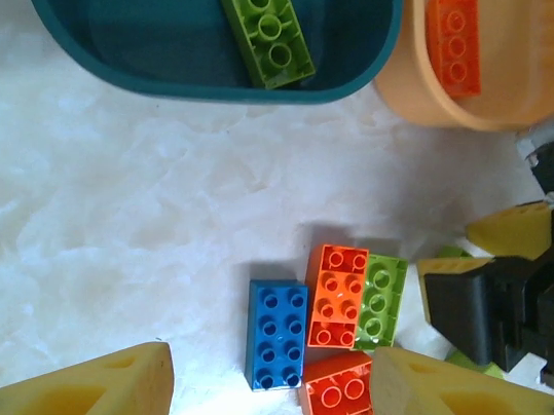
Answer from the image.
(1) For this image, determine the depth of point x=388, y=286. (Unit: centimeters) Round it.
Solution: Looks like 27 cm.
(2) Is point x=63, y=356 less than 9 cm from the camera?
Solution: Nope.
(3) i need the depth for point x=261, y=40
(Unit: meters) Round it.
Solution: 0.22 m or so.
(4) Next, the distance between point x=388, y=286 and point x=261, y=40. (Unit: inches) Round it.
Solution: Close to 7 in.
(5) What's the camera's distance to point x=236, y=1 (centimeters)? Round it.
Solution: I'd say 22 cm.
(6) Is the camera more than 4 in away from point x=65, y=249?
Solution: Yep.
